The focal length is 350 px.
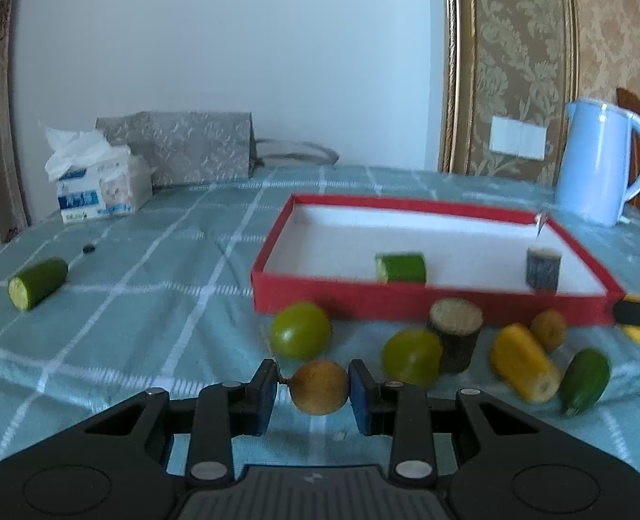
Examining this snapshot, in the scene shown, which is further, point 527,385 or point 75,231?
point 75,231

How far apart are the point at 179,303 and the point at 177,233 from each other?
0.491 feet

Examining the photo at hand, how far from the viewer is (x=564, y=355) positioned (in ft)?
0.665

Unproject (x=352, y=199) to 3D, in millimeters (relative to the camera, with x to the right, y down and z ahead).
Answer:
(37, -69, 396)

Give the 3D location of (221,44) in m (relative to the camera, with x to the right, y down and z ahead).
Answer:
(-0.236, -0.535, 0.720)

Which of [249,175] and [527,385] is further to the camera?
[249,175]

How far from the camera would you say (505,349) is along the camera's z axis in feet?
0.608

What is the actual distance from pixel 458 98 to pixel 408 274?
0.654 m

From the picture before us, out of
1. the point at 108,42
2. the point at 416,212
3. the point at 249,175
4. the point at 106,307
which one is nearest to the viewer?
the point at 106,307

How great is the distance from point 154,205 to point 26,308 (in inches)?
10.98

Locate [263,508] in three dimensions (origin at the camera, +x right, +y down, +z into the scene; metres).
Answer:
(-0.009, 0.041, 0.047)

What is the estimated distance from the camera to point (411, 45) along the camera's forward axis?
28.83 inches

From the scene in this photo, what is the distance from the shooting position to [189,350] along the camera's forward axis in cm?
20.8

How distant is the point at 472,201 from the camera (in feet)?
1.721

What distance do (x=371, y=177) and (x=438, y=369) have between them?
49.8 centimetres

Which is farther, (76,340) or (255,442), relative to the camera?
(76,340)

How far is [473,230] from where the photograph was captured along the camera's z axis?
0.391 meters

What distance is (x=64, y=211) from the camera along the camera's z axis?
422 mm

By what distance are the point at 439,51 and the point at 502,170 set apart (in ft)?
1.101

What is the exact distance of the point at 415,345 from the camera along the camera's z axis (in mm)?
174

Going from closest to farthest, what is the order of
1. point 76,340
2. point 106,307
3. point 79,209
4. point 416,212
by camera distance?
1. point 76,340
2. point 106,307
3. point 416,212
4. point 79,209

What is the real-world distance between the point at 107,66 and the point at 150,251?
0.754 meters

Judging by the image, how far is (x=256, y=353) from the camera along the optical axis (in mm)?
208
